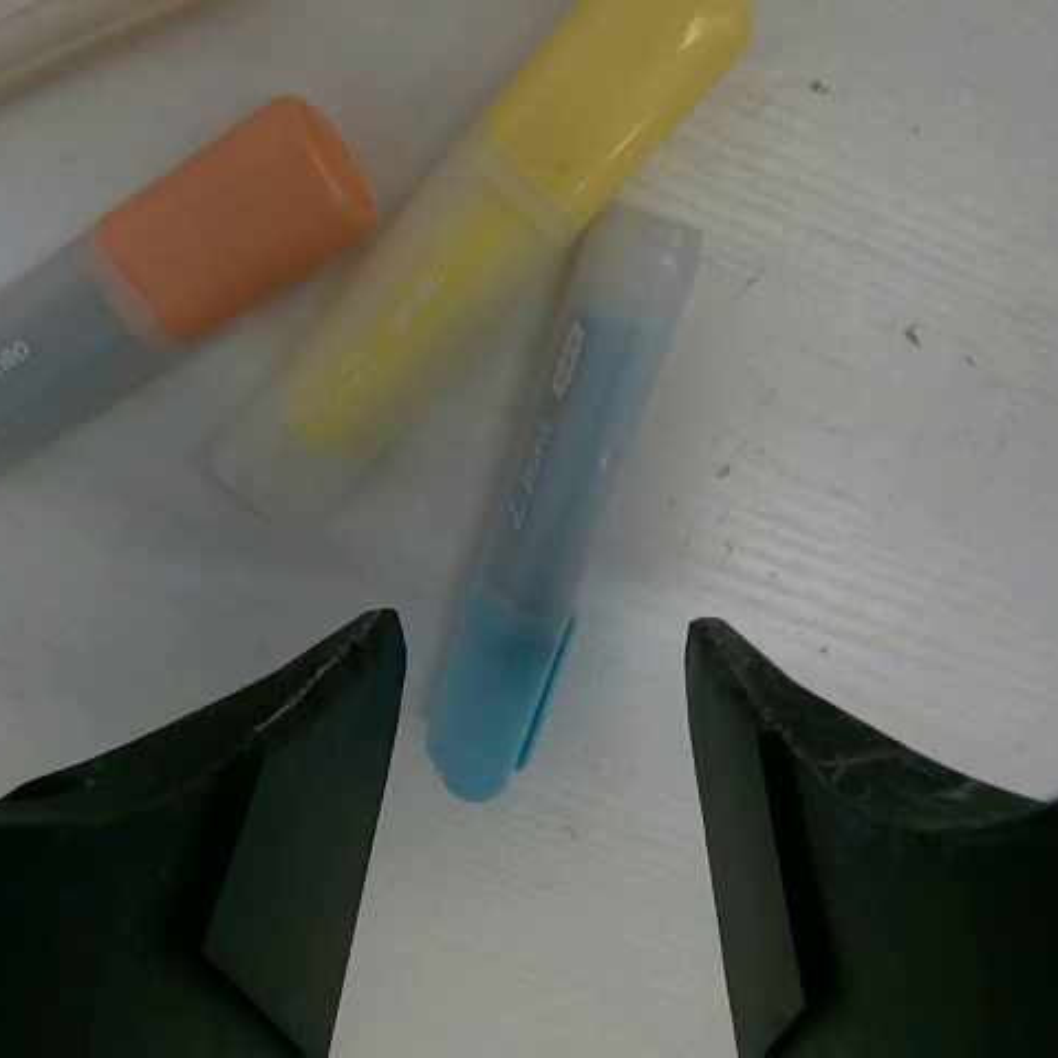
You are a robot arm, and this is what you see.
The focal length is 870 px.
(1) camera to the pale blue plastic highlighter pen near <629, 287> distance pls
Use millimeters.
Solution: 150 mm
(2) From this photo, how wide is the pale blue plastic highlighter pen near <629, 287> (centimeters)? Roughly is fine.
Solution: 2 cm
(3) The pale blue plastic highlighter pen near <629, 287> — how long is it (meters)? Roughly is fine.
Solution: 0.12 m
